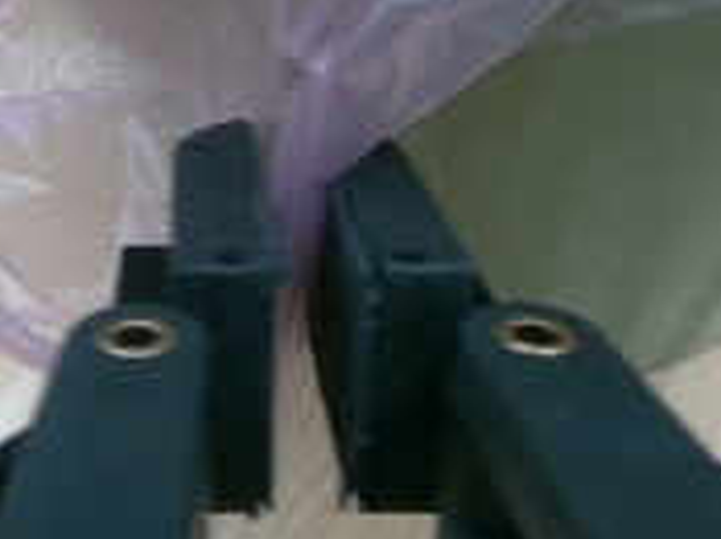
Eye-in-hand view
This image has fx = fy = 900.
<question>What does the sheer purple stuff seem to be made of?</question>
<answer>It seems to be made of thin, see-through plastic.</answer>
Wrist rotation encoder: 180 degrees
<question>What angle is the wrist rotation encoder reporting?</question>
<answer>The wrist rotation encoder reports 180 degrees.</answer>
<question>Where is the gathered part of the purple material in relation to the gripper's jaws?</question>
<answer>Between the two jaws</answer>
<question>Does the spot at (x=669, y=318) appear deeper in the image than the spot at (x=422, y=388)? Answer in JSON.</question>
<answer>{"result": true}</answer>
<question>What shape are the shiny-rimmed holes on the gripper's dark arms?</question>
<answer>Round, like rings</answer>
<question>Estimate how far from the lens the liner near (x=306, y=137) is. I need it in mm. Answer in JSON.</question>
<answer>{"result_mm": 94}</answer>
